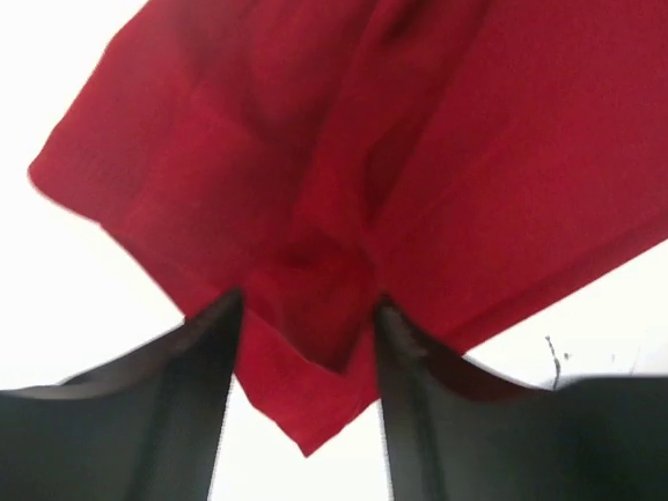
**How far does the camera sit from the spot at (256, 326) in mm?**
It's 200 mm away.

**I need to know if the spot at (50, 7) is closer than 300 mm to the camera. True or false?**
true

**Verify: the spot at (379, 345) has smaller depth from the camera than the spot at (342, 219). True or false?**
true

